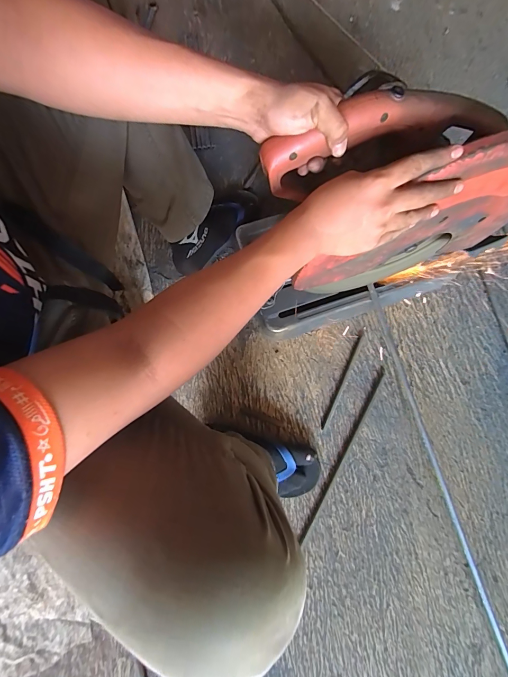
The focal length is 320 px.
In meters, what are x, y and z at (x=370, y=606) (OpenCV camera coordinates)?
(0.220, 0.506, 0.600)

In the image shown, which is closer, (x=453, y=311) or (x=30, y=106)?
(x=30, y=106)

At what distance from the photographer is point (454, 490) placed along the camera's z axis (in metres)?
0.642

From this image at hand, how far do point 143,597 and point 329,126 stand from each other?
1.311 feet

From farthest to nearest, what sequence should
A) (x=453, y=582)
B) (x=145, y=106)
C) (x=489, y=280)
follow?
1. (x=489, y=280)
2. (x=453, y=582)
3. (x=145, y=106)

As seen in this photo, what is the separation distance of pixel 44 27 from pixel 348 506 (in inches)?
31.06

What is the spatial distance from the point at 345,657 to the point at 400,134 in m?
0.839

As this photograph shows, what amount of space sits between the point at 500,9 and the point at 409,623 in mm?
1529

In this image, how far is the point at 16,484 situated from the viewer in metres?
0.177

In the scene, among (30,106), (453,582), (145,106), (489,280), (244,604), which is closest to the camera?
(244,604)

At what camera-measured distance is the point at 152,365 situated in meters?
0.249

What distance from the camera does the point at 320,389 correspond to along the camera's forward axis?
688 mm

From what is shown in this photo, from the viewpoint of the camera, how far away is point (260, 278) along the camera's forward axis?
306mm

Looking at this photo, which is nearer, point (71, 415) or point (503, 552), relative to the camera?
point (71, 415)

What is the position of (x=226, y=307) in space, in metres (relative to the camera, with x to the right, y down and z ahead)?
(-0.024, -0.028, 0.283)

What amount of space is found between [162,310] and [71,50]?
23.4 centimetres

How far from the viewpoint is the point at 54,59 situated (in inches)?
10.70

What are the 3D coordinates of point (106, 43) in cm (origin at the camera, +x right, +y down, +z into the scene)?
(-12.7, -25.3, 27.2)

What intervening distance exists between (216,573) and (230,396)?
492 mm

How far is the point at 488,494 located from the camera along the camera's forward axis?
0.642 m

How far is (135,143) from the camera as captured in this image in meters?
0.461

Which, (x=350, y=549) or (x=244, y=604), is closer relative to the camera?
(x=244, y=604)

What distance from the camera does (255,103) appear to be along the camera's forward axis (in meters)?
0.307
